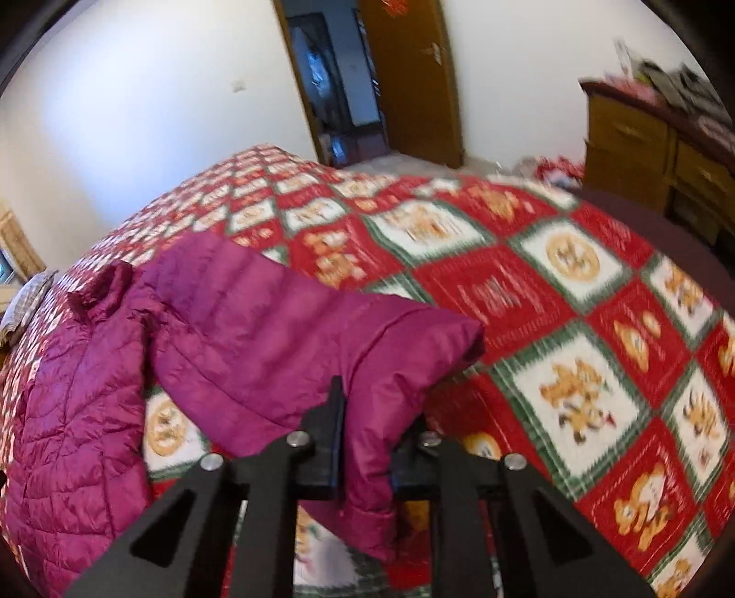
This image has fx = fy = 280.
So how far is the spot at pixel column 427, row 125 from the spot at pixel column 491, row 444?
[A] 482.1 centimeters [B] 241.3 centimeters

B

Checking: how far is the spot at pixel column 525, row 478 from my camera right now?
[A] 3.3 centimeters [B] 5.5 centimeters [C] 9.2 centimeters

B

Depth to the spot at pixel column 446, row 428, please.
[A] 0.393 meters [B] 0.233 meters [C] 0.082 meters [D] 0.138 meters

D

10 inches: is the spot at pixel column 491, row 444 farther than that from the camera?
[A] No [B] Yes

A

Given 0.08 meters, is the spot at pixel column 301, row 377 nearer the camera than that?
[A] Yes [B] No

B

